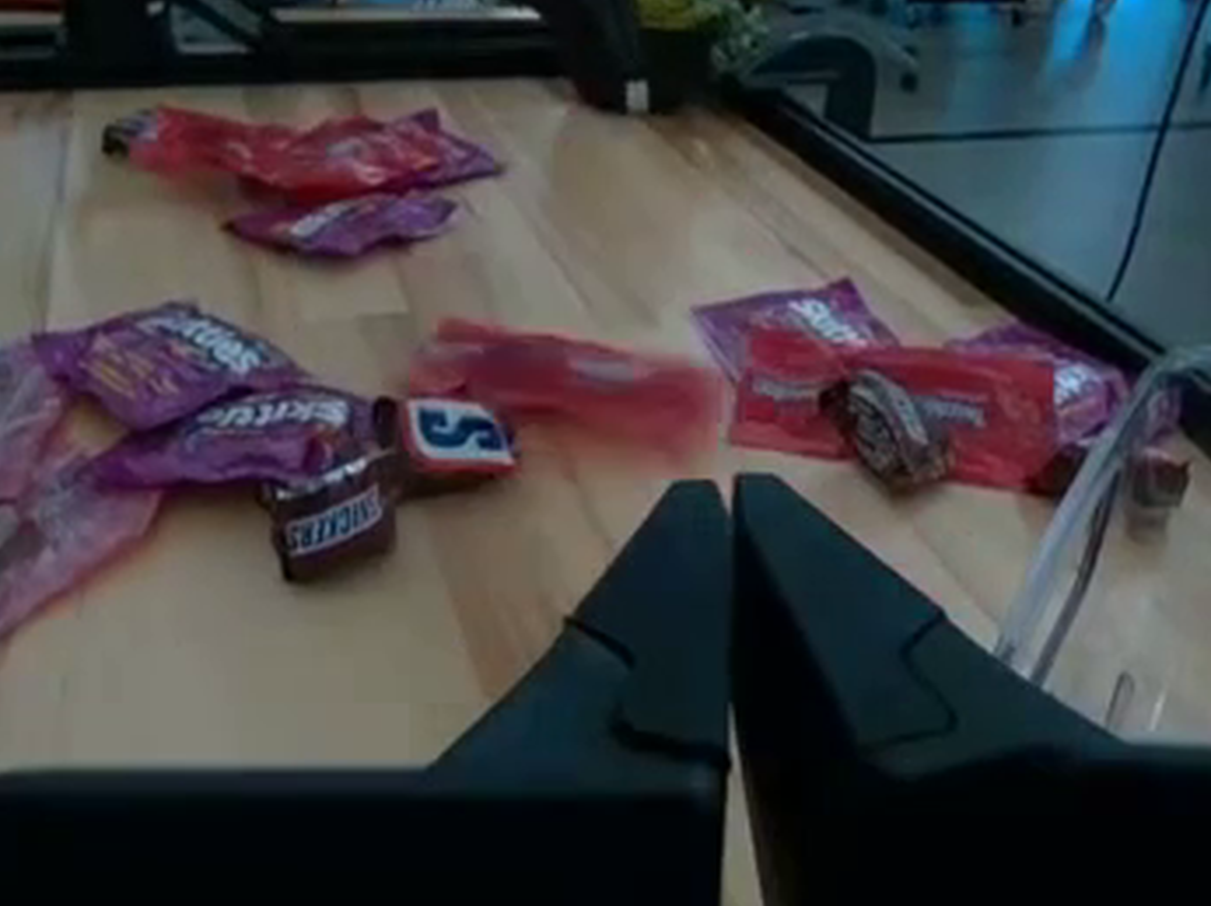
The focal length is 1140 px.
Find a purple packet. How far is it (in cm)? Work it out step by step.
Position in the image: (348, 225)
Edge pixels: (248, 240), (453, 215)
Apparent span = √((453 − 248)² + (240 − 215)²) = 207 px
Real span ≈ 9.2 cm
Distance = focal length × real span / apparent span = 1140 × 9.2 / 207 = 50.7 cm
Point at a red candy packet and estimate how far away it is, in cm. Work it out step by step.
Position in the image: (635, 397)
Edge pixels: (426, 350), (720, 415)
Apparent span = √((720 − 426)² + (415 − 350)²) = 301 px
Real span ≈ 10.8 cm
Distance = focal length × real span / apparent span = 1140 × 10.8 / 301 = 40.9 cm
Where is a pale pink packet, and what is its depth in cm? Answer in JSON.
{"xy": [831, 313], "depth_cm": 46.4}
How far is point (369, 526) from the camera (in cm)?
31.2
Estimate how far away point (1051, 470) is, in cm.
37.4
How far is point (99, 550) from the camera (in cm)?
31.2
